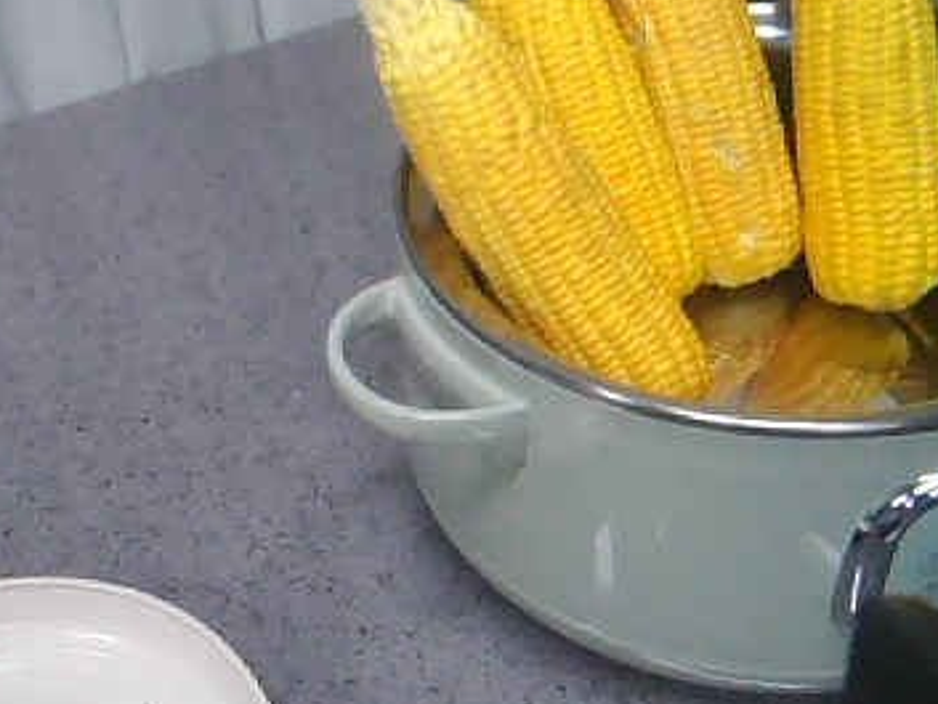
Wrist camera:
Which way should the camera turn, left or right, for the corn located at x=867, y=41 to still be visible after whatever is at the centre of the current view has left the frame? Right
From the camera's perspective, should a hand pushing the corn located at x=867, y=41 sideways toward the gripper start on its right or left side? Right
